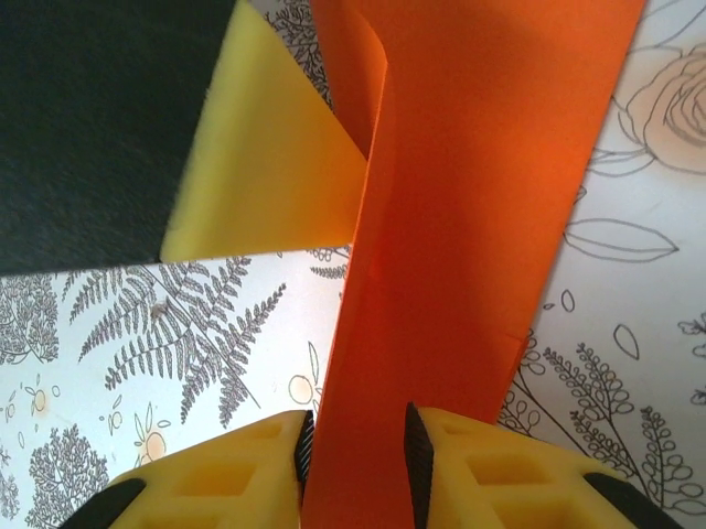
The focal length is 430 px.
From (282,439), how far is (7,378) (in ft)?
0.676

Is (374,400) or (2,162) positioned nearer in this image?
(2,162)

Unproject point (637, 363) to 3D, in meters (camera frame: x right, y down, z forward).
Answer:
(0.056, 0.020, 0.084)

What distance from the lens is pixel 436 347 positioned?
0.338 ft

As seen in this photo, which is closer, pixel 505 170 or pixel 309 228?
pixel 309 228

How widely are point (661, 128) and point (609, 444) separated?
2.55 inches

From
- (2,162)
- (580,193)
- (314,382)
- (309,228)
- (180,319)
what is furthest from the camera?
(180,319)

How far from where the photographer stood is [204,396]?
0.141 meters

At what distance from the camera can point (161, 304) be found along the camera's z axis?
0.510 feet

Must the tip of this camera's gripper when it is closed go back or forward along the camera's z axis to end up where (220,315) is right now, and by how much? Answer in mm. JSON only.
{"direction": "forward", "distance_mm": 48}

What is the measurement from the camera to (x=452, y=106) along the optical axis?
0.347 ft

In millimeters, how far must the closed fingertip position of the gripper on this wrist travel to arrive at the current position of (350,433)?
13

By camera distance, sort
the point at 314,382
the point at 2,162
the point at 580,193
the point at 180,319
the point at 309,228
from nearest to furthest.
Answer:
the point at 2,162, the point at 309,228, the point at 580,193, the point at 314,382, the point at 180,319

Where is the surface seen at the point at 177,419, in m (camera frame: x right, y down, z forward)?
(-0.061, 0.053, 0.146)

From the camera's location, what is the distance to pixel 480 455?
0.070 meters

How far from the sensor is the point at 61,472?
17.6 centimetres

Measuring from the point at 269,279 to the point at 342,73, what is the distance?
0.211ft

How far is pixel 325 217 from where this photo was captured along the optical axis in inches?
2.85

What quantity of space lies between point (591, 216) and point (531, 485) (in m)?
0.057

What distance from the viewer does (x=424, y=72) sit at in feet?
0.359

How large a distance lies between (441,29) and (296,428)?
100mm

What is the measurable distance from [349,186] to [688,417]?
7.6 cm

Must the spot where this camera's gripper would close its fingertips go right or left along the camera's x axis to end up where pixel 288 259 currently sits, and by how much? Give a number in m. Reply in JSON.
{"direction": "left", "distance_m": 0.022}

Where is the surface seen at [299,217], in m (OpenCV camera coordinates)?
(-0.009, -0.007, 0.067)

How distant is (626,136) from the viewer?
3.53 inches

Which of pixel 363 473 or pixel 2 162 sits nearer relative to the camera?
pixel 2 162

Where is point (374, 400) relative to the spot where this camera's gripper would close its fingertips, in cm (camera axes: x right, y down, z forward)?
(0.3, -0.2, 1.2)
